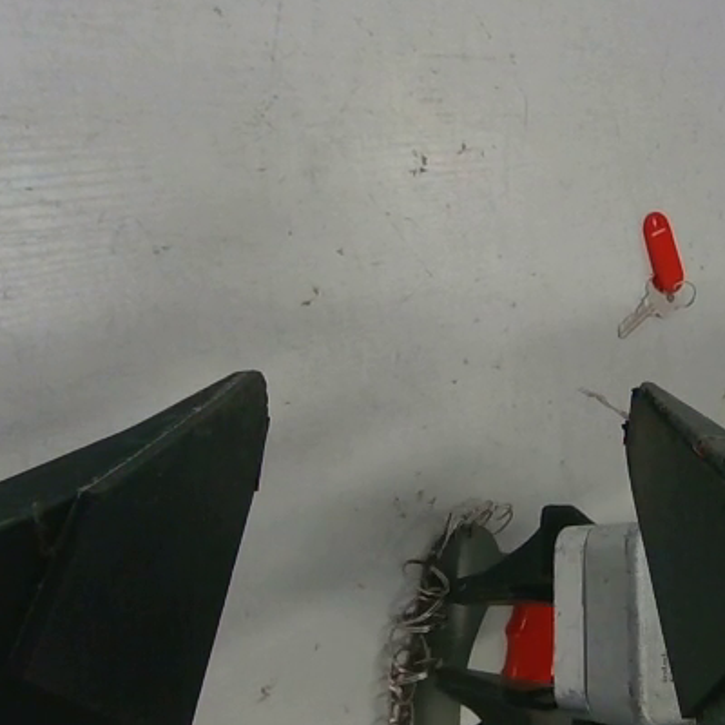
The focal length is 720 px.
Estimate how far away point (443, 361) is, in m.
0.329
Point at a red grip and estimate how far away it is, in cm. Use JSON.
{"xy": [658, 234], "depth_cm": 41.4}
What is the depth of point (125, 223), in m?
0.249
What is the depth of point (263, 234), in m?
0.278
